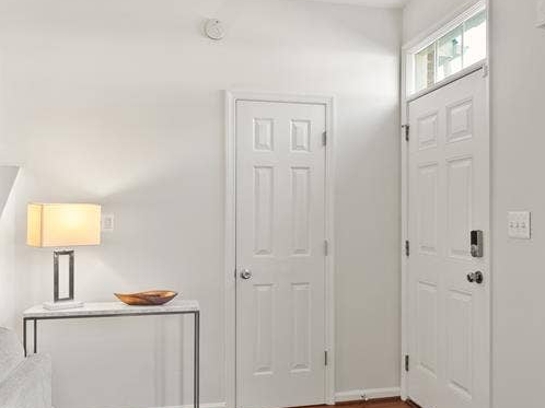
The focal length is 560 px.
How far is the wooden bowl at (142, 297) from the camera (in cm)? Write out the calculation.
Edges: (116, 298), (177, 294)
True size: about 33.6 cm
Apparent size = sqrt((177 - 116)^2 + (298 - 294)^2) = 61 px
Distance from the camera = focal length * true size / apparent size = 560 * 33.6 / 61 = 308.5 cm
